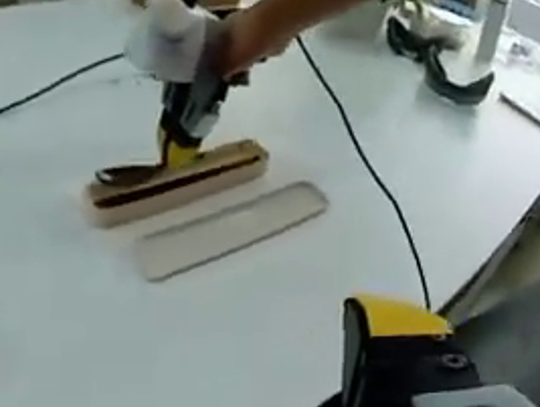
est. distance pixel x=118, y=191 to the cutlery case at pixel x=176, y=183: 2.9 inches
distance from camera to the cutlery case at pixel x=176, y=183: 19.6 inches
pixel x=221, y=118 z-depth: 25.8 inches
